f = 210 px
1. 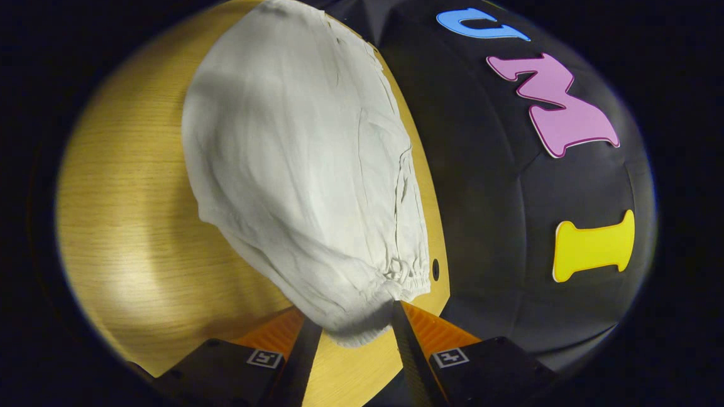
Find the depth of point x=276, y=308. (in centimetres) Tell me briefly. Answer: Measured from the camera, point x=276, y=308 is 10.9 cm away.
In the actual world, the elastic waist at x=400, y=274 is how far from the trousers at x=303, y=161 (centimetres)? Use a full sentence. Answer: The distance from the elastic waist at x=400, y=274 to the trousers at x=303, y=161 is 17.8 cm.
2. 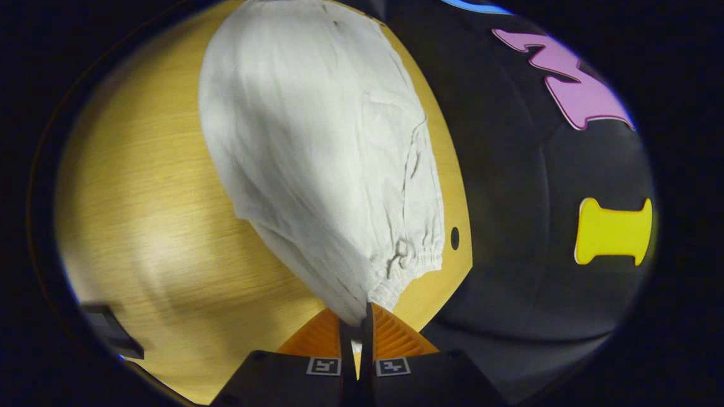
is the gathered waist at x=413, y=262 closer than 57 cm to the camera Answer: Yes.
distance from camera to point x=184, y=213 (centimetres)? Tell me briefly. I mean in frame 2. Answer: Point x=184, y=213 sits 9.9 cm from the camera.
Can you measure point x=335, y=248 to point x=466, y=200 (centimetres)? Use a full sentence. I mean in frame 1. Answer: The real-world distance between point x=335, y=248 and point x=466, y=200 is approximately 44.3 cm.
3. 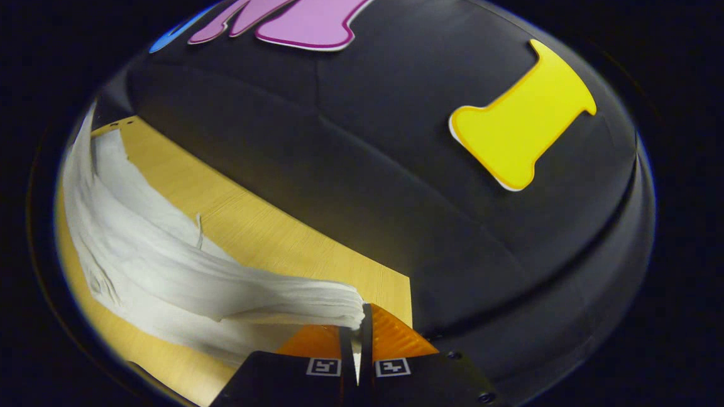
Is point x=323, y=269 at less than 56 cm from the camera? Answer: Yes.
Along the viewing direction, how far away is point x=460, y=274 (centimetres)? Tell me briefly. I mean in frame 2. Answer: Along the camera's viewing axis, point x=460, y=274 is 42.1 cm out.
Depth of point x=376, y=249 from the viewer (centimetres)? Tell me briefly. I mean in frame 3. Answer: Point x=376, y=249 lies at roughly 40.5 cm from the camera.
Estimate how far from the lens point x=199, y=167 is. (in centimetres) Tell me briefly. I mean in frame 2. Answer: Looking through the camera, point x=199, y=167 is about 11.1 cm away.
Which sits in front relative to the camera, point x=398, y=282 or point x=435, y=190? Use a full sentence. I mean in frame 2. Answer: Between point x=398, y=282 and point x=435, y=190, the lens is nearest to point x=398, y=282.
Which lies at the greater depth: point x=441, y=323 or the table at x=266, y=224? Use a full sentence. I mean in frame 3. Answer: Between point x=441, y=323 and the table at x=266, y=224, the greater distance from the camera belongs to point x=441, y=323.
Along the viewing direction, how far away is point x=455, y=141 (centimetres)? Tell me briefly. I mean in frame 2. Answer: In camera coordinates, point x=455, y=141 has a depth of 48.9 cm.
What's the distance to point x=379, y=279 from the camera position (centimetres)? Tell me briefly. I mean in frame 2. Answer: From the lens, point x=379, y=279 is about 20.0 cm away.
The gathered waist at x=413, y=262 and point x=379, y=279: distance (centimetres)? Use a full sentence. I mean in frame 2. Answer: Taking depth into account, the gathered waist at x=413, y=262 and point x=379, y=279 are 6.8 cm apart.
